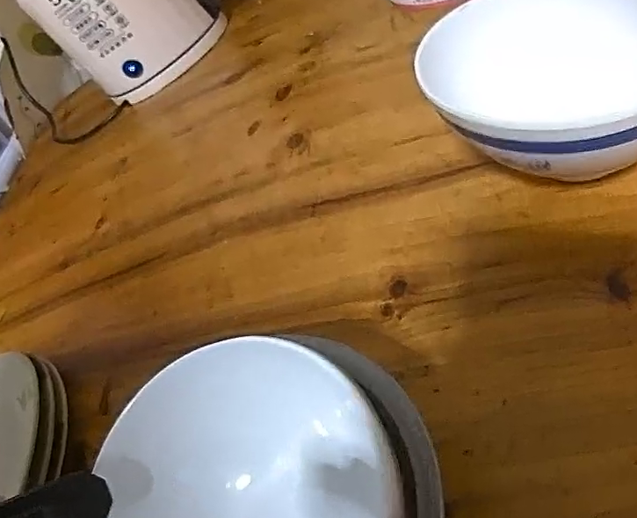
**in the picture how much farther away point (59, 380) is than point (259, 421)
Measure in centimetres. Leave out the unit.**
13.0

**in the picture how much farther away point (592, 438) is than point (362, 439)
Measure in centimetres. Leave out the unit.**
2.7

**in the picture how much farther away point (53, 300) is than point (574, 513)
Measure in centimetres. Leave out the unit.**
23.5

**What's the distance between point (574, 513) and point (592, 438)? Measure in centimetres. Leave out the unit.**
2.6

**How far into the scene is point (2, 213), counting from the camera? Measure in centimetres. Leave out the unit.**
57.3

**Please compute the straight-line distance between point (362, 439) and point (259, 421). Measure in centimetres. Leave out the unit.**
4.5

